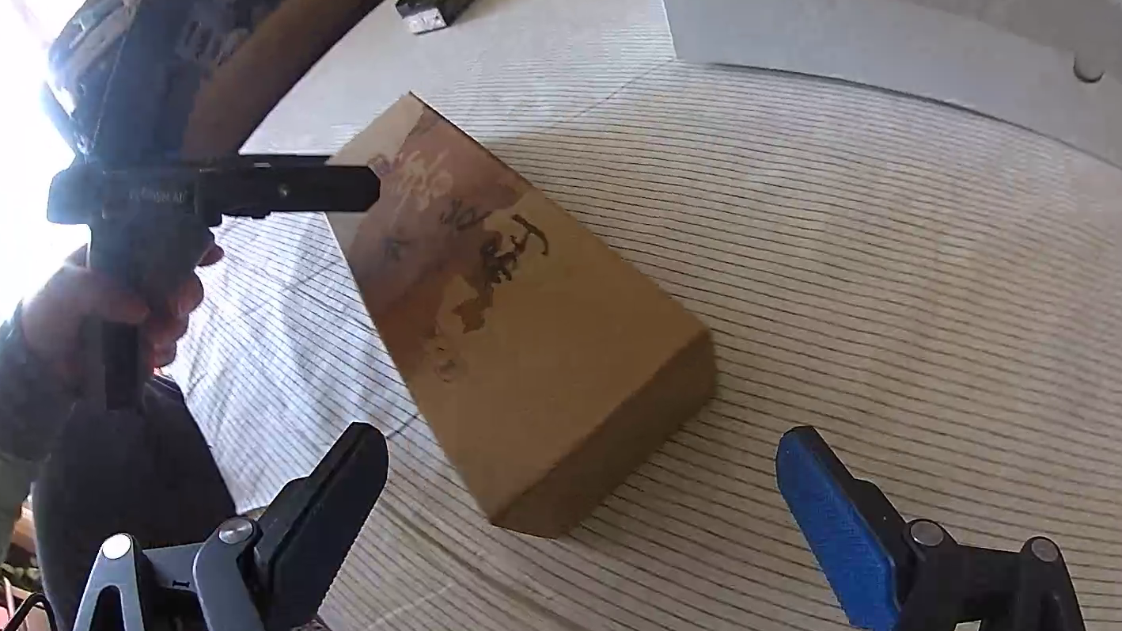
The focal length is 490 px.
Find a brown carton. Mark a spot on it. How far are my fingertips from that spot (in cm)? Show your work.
Where the fingertips would meet: at (582, 426), depth ≈ 12.9 cm
Brown carton: at (545, 361), depth ≈ 13.3 cm
Ahead = object depth - fingertip depth = 13.3 - 12.9 = 0.4 cm
Right of the fingertips ≈ -1.0 cm
Down from the fingertips ≈ -1.7 cm
Distance = sqrt(ahead^2 + right^2 + down^2) = sqrt(0.4^2 + (-1.0)^2 + (-1.7)^2) = 2.0 cm
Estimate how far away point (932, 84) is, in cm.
18.1
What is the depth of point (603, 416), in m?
0.12
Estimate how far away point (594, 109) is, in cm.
26.5
